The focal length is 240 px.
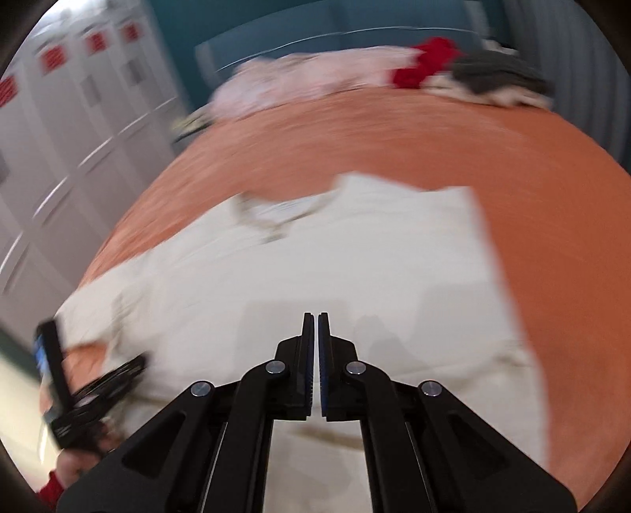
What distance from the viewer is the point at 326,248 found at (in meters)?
0.276

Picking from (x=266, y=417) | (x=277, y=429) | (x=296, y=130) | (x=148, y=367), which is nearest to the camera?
(x=266, y=417)

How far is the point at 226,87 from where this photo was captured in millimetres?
1125

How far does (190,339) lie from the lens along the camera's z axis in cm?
24.3

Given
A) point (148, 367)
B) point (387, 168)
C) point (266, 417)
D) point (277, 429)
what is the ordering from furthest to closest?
point (387, 168) → point (148, 367) → point (277, 429) → point (266, 417)

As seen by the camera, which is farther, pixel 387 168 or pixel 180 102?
pixel 180 102

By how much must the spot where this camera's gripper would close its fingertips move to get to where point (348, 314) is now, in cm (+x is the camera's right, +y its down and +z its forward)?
(2.9, 1.6, 8.6)

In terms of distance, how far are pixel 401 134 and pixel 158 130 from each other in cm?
177.2

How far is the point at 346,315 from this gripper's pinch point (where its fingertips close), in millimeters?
92

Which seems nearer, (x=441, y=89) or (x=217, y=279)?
(x=217, y=279)

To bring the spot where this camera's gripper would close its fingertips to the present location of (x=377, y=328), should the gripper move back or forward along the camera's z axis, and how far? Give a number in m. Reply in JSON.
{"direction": "forward", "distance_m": 0.068}

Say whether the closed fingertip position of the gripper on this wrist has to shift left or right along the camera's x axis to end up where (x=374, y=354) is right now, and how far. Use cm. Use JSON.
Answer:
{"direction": "right", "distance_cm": 4.7}

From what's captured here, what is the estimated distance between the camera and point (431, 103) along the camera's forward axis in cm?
62.6

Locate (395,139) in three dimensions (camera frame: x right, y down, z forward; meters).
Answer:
(0.175, -0.254, 0.465)

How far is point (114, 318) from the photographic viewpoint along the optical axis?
11.05 inches

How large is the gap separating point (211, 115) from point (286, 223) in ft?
4.339

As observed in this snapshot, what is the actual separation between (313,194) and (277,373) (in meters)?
0.345

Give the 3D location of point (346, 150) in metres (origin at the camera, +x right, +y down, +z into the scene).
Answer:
(0.065, -0.224, 0.476)

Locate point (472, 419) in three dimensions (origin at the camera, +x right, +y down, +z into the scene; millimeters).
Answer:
(45, 46, 46)

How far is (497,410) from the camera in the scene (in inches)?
4.59

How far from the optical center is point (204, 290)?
288mm

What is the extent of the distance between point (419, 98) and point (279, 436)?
0.967 meters

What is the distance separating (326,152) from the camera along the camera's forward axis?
0.495 m

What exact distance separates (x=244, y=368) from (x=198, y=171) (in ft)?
2.130

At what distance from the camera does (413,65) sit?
2.663 ft

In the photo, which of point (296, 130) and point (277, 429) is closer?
point (277, 429)

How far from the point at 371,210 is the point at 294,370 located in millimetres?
241
